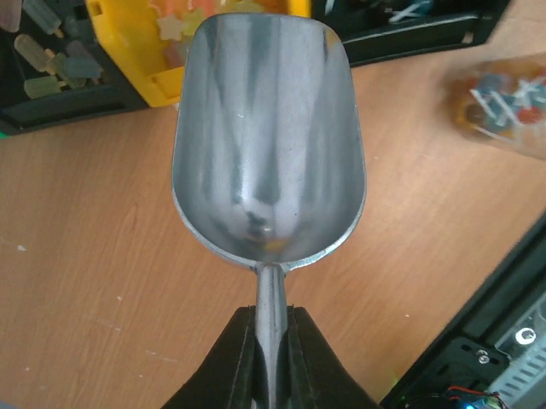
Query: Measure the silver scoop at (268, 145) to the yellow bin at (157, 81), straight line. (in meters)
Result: 0.156 m
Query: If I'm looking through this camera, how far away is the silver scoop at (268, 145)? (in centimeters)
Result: 10.9 cm
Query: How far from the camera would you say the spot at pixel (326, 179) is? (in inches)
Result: 4.3 in
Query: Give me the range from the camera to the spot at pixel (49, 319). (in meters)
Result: 0.356 m
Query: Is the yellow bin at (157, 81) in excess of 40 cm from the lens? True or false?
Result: false
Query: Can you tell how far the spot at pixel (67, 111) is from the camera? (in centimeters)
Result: 24.3 cm
